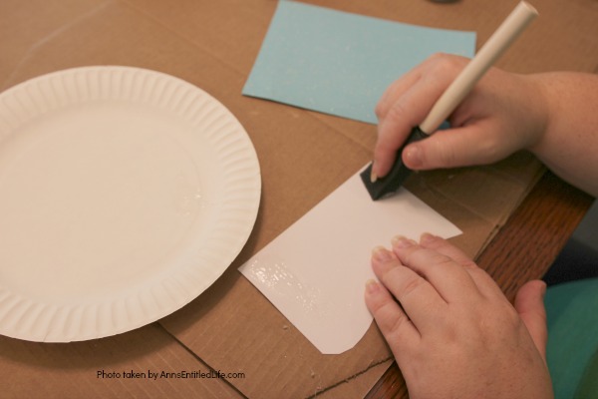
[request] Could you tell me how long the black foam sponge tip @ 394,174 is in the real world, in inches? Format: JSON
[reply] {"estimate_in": 2.3}
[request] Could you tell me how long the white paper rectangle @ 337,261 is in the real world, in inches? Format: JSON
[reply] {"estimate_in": 4.5}
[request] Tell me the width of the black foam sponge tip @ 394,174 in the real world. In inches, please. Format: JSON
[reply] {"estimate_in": 1.0}
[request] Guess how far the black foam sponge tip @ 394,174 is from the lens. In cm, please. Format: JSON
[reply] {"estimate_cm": 39.0}
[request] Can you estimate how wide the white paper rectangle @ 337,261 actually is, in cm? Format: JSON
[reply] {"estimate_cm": 8.1}
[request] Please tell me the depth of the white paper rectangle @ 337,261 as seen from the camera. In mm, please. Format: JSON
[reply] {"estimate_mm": 378}
